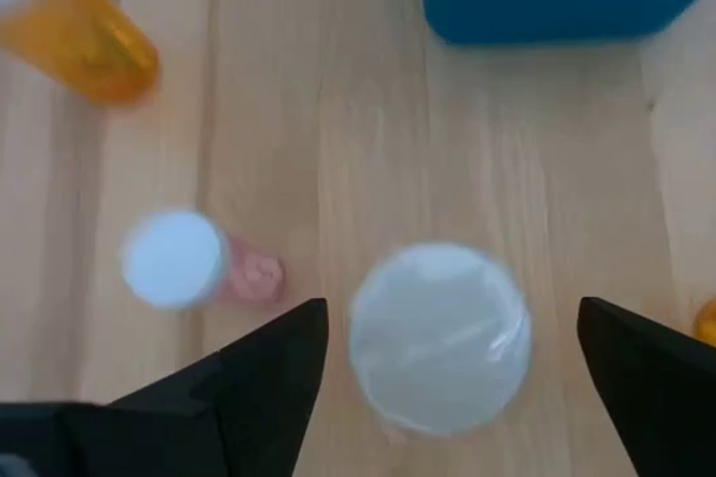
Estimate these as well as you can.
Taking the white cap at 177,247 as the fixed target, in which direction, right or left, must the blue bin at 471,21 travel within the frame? Left.
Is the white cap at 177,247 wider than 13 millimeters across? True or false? True.
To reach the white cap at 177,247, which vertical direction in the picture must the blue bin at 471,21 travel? Down.
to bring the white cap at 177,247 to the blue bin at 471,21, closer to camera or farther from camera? Farther.
